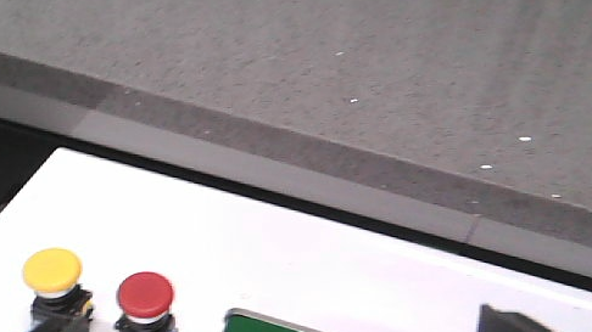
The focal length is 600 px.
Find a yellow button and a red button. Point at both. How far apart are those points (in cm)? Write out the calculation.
Yellow button: at (52, 271), depth ≈ 40.7 cm
Red button: at (144, 296), depth ≈ 40.1 cm
Difference across the image ≈ 6.5 cm
Depth difference = 40.7 − 40.1 = 0.6 cm
Straight-line distance = √(difference across the image² + depth difference²) = √(6.5² + 0.6²) = 6.5 cm
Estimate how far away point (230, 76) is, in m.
0.569
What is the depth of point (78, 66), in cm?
55.1
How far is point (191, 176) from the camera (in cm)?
60.2
